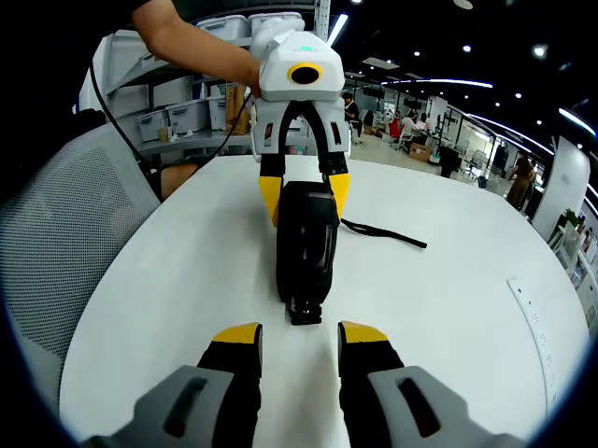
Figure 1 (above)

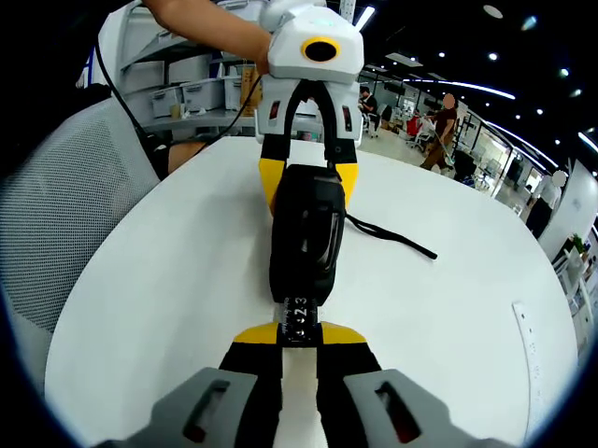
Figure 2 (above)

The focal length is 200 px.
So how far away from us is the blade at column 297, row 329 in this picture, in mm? 111
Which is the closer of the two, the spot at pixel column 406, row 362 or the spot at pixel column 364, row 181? spot at pixel column 406, row 362
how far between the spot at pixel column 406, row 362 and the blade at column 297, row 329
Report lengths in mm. 94
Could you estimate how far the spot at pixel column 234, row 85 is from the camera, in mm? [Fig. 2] 890
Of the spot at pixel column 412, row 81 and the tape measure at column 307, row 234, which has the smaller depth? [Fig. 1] tape measure at column 307, row 234
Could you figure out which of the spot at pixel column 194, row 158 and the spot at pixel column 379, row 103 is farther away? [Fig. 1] spot at pixel column 379, row 103
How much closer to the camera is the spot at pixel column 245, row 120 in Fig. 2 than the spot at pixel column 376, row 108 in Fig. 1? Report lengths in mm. 3950
